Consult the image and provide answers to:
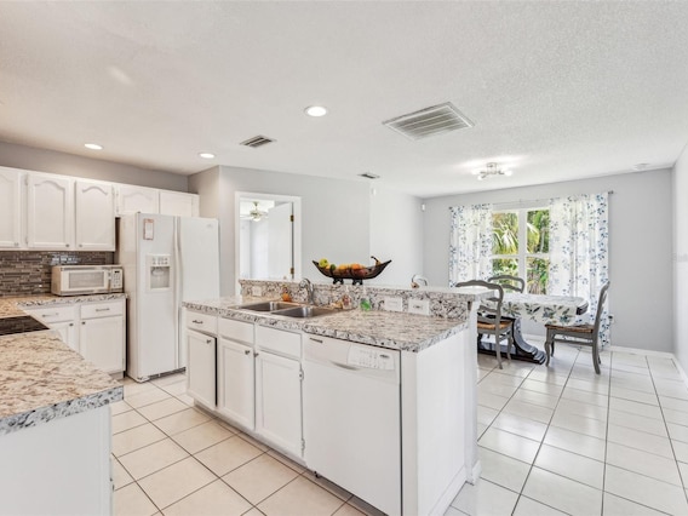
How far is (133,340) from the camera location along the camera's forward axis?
352 cm

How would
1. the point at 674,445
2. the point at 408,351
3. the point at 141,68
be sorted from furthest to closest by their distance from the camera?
1. the point at 674,445
2. the point at 141,68
3. the point at 408,351

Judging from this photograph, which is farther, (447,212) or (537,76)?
(447,212)

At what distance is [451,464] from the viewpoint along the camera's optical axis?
1.89m

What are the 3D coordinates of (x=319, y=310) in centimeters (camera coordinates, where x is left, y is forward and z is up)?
(19, 263, -39)

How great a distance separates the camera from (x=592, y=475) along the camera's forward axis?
2151 millimetres

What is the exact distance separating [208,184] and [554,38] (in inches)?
144

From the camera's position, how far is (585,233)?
512 cm

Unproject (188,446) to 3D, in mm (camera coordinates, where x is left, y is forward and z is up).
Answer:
(1059, 2350, -1277)

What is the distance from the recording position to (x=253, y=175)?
437 cm

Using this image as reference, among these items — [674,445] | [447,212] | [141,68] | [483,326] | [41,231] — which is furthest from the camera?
[447,212]

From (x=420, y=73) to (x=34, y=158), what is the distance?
3.79 meters

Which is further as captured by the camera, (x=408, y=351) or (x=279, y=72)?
(x=279, y=72)

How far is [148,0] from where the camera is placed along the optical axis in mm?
1485

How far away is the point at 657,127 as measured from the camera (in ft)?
10.3

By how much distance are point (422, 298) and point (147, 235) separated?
281 centimetres

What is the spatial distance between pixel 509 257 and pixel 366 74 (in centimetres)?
468

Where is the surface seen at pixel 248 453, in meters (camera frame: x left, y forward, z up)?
(0.62, 2.28, -1.28)

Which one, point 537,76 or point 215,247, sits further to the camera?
point 215,247

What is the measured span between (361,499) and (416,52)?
2369 millimetres

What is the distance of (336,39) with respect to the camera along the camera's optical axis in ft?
5.85

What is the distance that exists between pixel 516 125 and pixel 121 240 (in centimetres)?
401

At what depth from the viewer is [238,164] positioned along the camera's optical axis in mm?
4114
